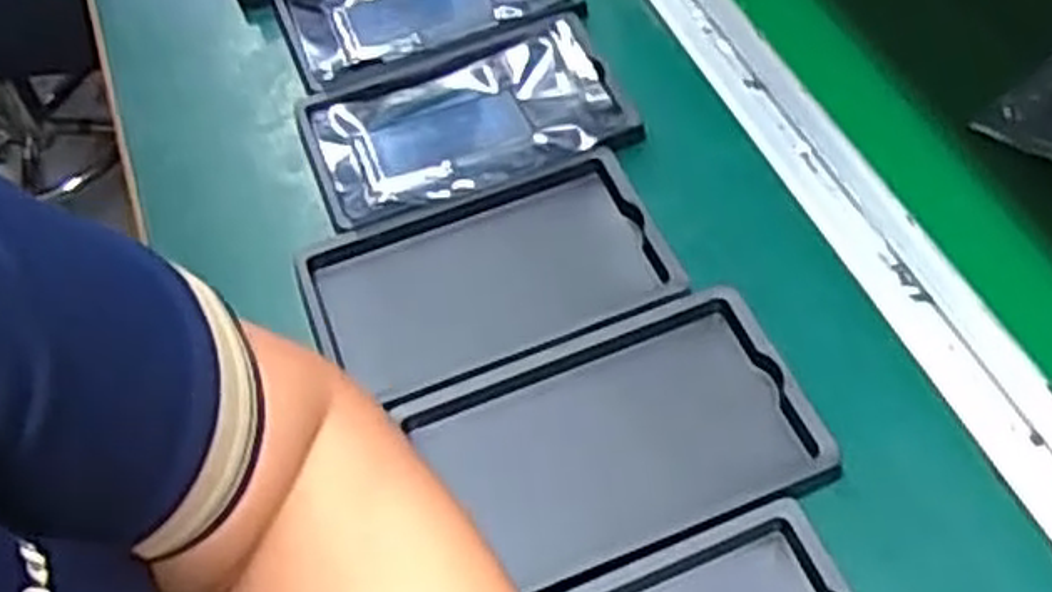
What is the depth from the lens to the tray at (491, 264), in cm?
52.4
